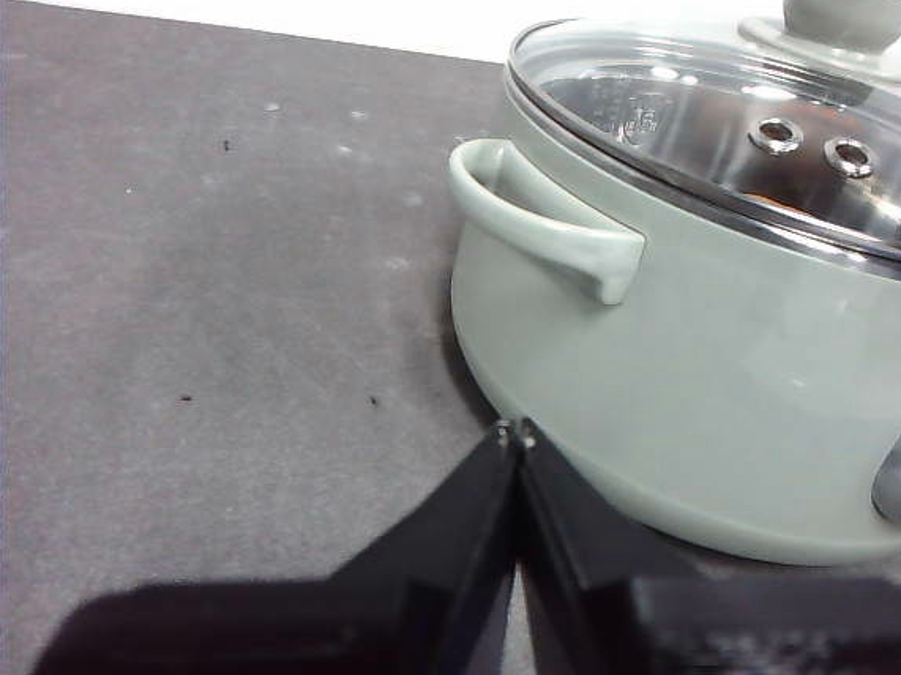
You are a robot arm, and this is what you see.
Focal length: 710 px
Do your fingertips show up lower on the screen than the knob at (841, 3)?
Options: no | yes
yes
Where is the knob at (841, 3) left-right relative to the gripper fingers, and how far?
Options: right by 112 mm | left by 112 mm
right by 112 mm
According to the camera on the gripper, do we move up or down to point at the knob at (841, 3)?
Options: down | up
up
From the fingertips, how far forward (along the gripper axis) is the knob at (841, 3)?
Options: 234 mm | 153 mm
153 mm
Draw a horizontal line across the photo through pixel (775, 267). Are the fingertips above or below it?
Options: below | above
below
